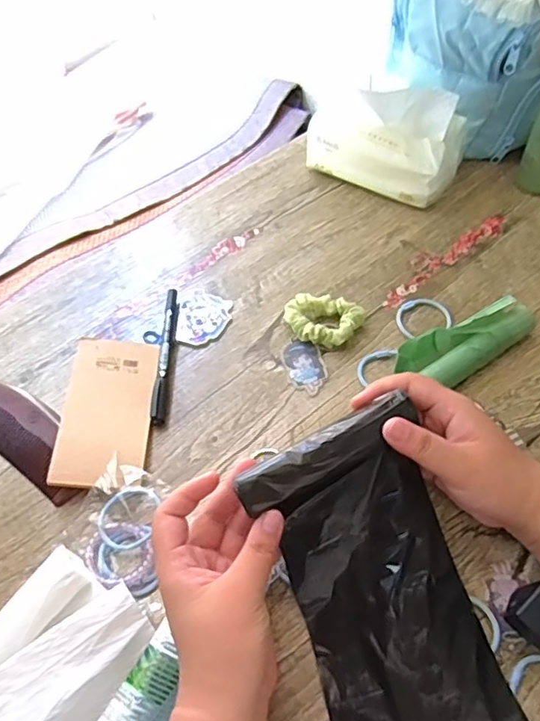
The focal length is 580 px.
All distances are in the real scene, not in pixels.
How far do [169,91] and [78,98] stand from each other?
174 millimetres

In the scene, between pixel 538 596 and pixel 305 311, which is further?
pixel 305 311

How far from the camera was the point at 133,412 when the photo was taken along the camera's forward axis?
48.8cm

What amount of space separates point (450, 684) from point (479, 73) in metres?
0.541

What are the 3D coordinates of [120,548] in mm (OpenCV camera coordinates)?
(-110, 139, 423)

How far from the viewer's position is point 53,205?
0.917 metres

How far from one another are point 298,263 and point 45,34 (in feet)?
2.806

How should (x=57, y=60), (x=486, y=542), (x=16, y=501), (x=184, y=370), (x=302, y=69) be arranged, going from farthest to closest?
(x=57, y=60)
(x=302, y=69)
(x=184, y=370)
(x=16, y=501)
(x=486, y=542)

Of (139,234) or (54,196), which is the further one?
(54,196)

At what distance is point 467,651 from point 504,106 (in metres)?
0.519

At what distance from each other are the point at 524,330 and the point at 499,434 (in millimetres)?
156

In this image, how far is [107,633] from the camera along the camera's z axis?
1.227ft

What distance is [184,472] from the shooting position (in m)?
0.464

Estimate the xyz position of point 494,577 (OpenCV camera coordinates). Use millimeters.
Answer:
(159, 154, 399)

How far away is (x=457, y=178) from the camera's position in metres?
0.642

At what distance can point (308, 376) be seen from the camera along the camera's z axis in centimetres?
50.7

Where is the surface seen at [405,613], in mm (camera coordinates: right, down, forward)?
(87, 162, 361)

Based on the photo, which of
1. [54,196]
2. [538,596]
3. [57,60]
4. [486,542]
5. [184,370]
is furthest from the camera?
[57,60]

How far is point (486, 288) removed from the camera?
555 millimetres

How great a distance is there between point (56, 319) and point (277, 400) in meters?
0.231

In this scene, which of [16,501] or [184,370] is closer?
[16,501]

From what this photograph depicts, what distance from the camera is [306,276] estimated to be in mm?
575

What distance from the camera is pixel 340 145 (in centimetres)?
61.2
